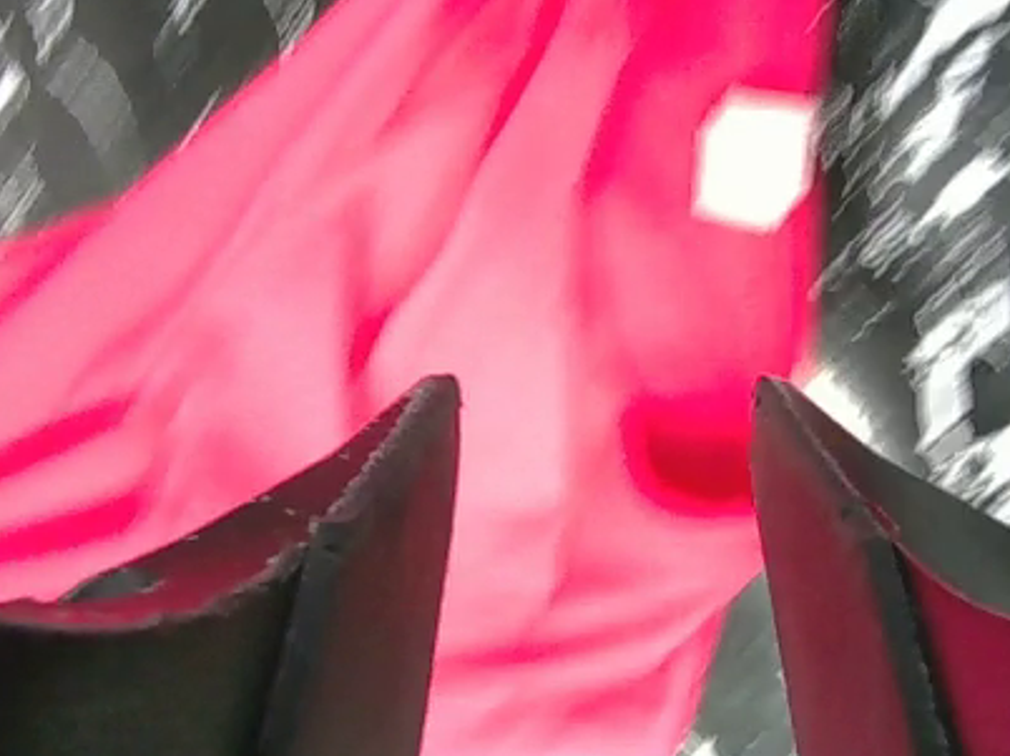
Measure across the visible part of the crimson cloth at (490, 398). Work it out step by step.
Real size: about 23.7 cm
Edges: (262, 74), (697, 692)
Size in the image = sqrt((697 - 262)^2 + (692 - 74)^2) = 756 px
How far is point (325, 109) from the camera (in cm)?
28.1
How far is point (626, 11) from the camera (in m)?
0.260
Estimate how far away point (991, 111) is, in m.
0.267
